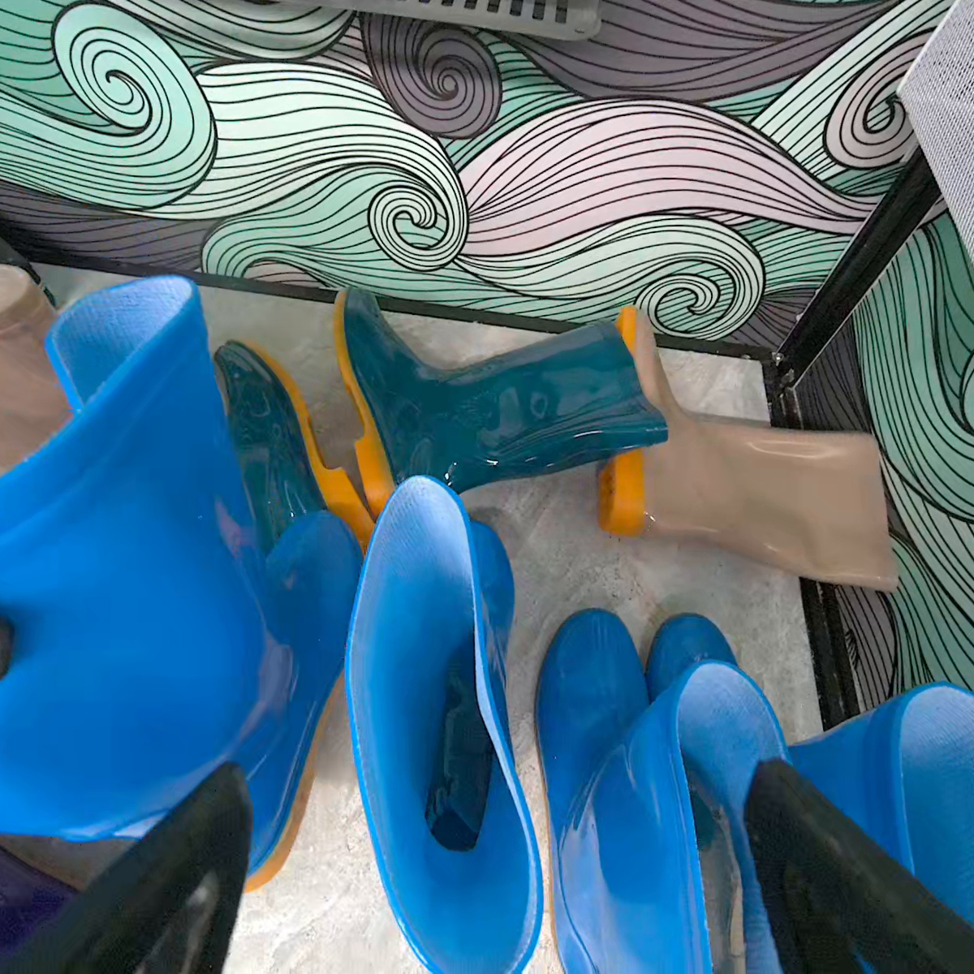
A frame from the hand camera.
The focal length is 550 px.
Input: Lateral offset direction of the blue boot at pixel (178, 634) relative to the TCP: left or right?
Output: Left, judging by the image.
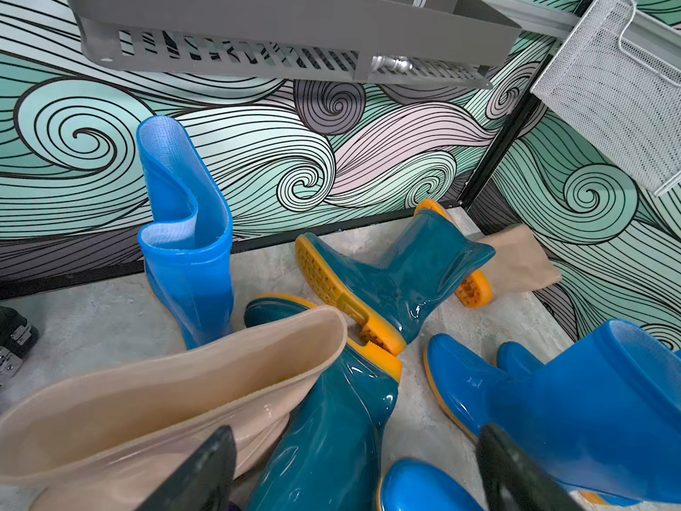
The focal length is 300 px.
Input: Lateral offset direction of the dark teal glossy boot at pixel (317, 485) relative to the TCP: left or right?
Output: Left, judging by the image.
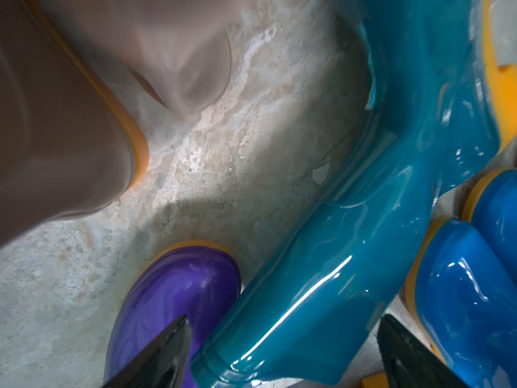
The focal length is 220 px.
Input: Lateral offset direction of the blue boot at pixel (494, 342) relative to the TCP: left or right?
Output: Right, judging by the image.
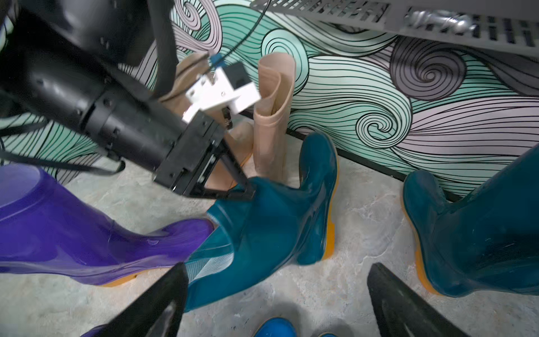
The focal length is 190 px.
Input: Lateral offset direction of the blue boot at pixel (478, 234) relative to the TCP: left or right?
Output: Right, judging by the image.
